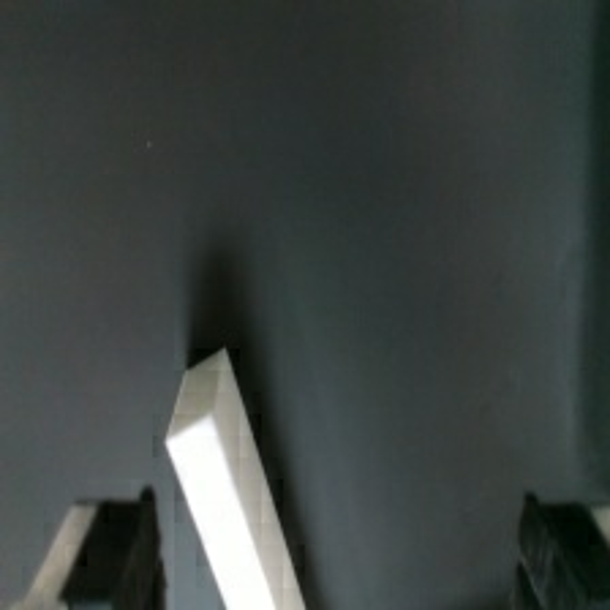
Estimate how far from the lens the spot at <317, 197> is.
About 17.7 cm
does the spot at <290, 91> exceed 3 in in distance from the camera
Yes
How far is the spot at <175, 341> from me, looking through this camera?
About 19.4 cm
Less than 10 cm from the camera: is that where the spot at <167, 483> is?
No
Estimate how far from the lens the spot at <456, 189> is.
About 17.7 cm
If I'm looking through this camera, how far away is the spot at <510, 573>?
About 22.7 cm
